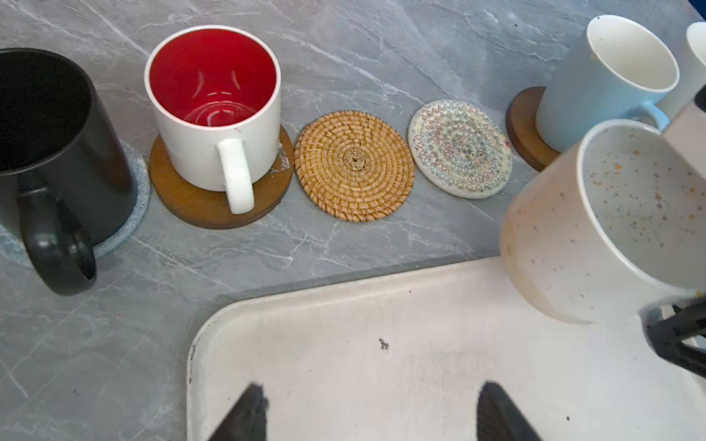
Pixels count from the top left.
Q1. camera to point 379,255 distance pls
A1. In this image, the depth of point 379,255 is roughly 0.339 meters.

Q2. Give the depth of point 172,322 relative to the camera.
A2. The camera is separated from point 172,322 by 0.295 meters.

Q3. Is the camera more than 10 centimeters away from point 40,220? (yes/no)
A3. yes

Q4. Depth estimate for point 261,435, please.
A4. Point 261,435 has a depth from the camera of 0.095 meters.

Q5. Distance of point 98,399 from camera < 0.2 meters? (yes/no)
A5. no

